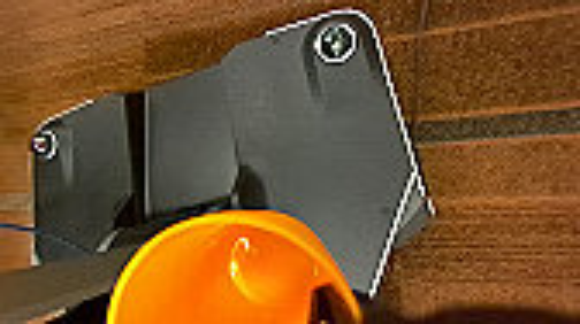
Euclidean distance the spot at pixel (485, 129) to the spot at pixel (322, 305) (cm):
47.5
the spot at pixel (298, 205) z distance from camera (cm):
42.0
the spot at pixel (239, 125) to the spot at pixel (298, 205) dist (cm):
14.6
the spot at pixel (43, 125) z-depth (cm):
57.2
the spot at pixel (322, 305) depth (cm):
9.9
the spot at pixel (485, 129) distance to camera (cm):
46.8
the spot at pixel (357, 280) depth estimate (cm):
38.2
